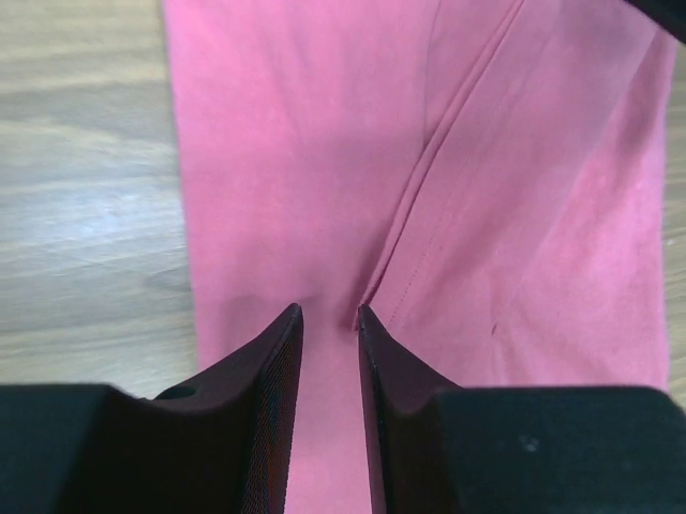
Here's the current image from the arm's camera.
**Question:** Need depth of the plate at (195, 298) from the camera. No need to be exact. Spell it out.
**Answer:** Plate not found

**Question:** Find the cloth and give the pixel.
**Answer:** (322, 161)

